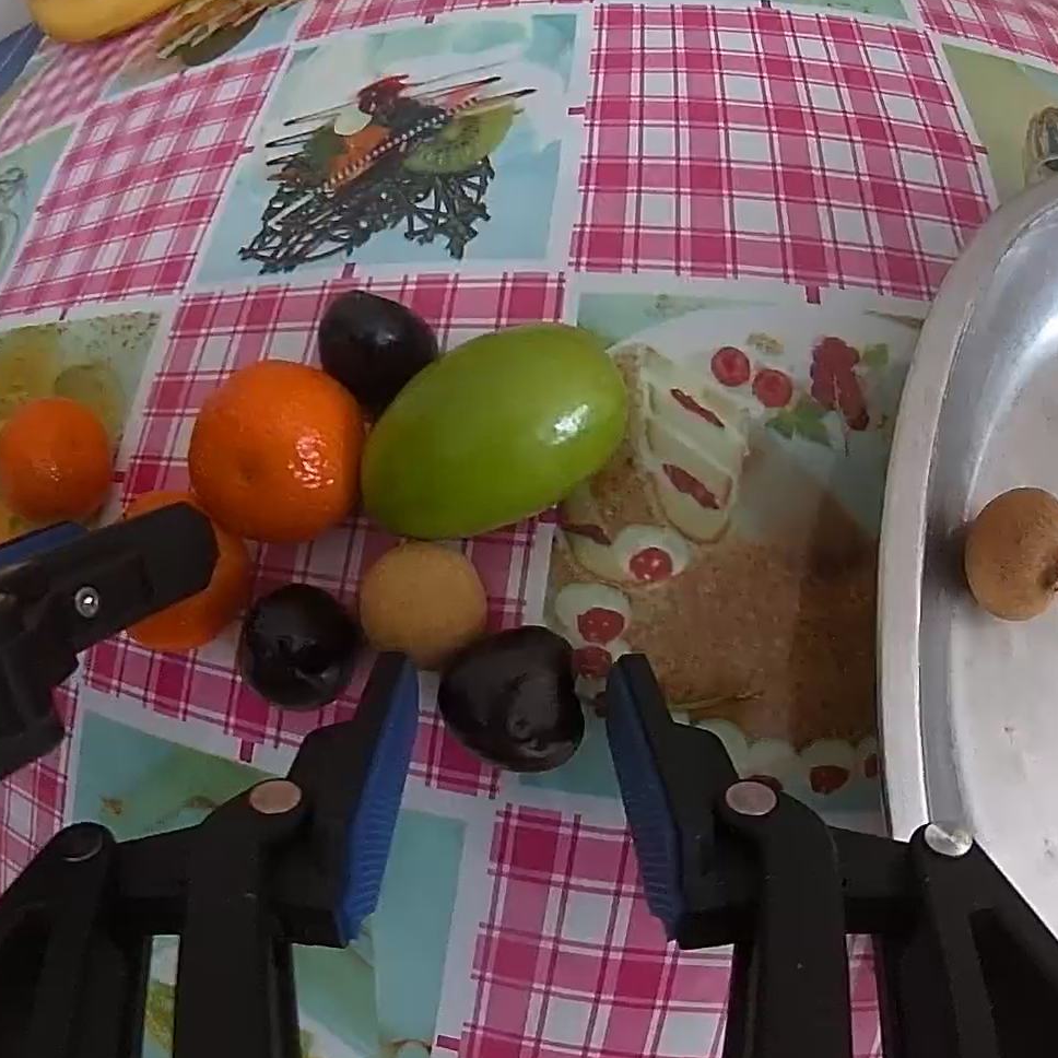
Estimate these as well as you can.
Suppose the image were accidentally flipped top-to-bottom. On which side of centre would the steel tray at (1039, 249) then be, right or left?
right
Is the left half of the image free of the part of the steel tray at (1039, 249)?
yes
